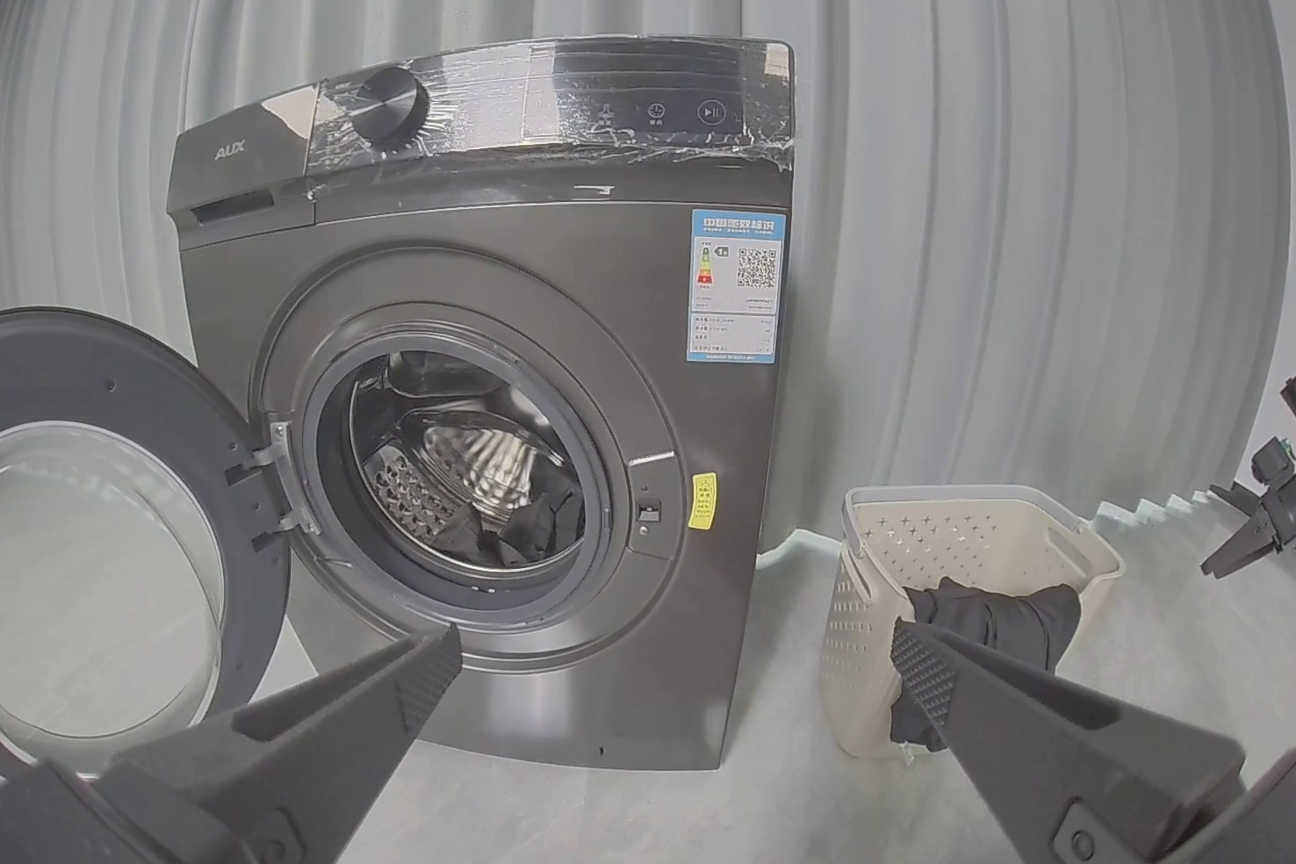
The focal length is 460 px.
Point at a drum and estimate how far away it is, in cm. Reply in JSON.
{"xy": [472, 476], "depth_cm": 71.0}
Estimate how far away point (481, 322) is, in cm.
34.4
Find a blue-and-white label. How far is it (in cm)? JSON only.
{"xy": [739, 284], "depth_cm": 32.1}
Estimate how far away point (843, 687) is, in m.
0.582
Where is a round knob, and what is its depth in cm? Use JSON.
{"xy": [392, 103], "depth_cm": 26.2}
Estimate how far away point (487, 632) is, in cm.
44.8
